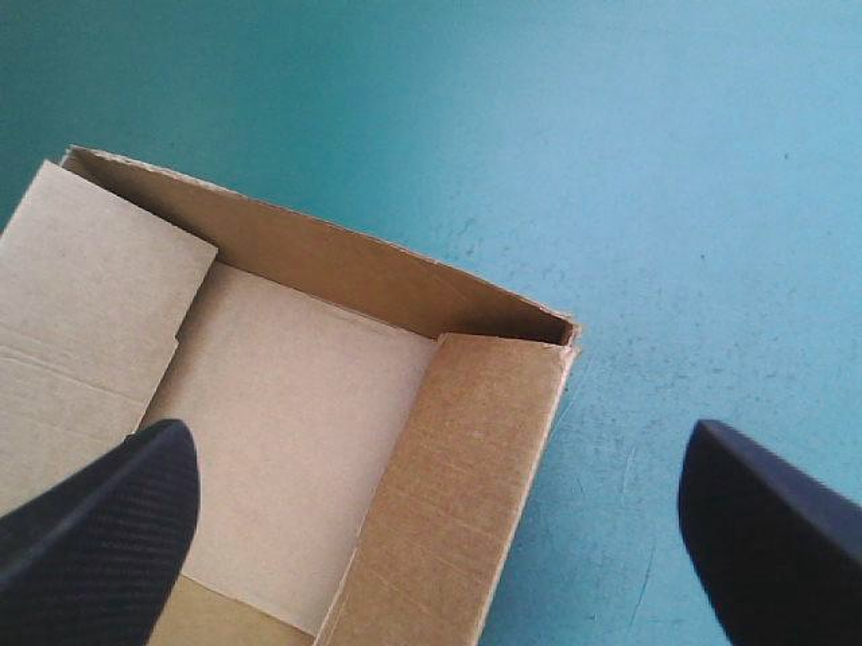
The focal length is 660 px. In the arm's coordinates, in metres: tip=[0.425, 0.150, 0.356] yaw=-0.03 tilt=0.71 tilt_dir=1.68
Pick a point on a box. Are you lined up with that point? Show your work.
Box: pixel (367, 390)
Going straight down, the gripper lands at: (473, 501)
Offset right in the picture ≈ -0.068 m
Offset up in the picture ≈ 0.066 m
Picture right, in the arm's axes = (cos(yaw), sin(yaw)) = (cos(-0.03), sin(-0.03)) = (1.000, -0.030)
Picture up, in the arm's axes = (-sin(yaw), cos(yaw)) = (0.030, 1.000)
Move = offset right · picture right + offset up · picture up = -0.068 · (1.000, -0.030) + 0.066 · (0.030, 1.000) = (-0.066, 0.068) m
New position = tip + move = (0.425, 0.150) + (-0.066, 0.068) = (0.359, 0.218) m
Distance to move = √((-0.066)² + 0.068²) = 0.095 m
Lined up (within 0.02 m)? 0.095 ≥ 0.02, so no
